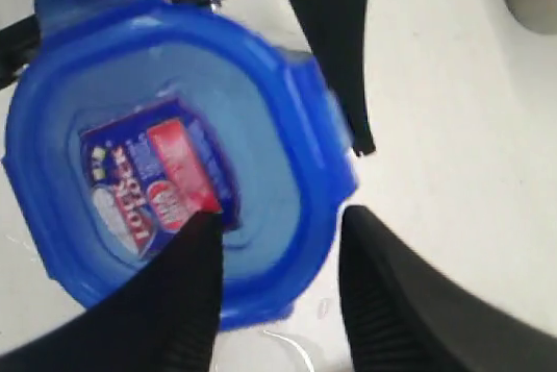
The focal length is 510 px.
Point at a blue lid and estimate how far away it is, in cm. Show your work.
Position in the image: (155, 113)
Opposite edges: (33, 62), (318, 269)
Apparent size = sqrt((318 - 33)^2 + (269 - 62)^2) = 352 px
Physical size: about 8.3 cm
Distance = focal length * physical size / apparent size = 510 * 8.3 / 352 = 12.0 cm
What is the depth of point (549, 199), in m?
0.331
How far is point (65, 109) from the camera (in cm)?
12.4
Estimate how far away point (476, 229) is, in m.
0.323
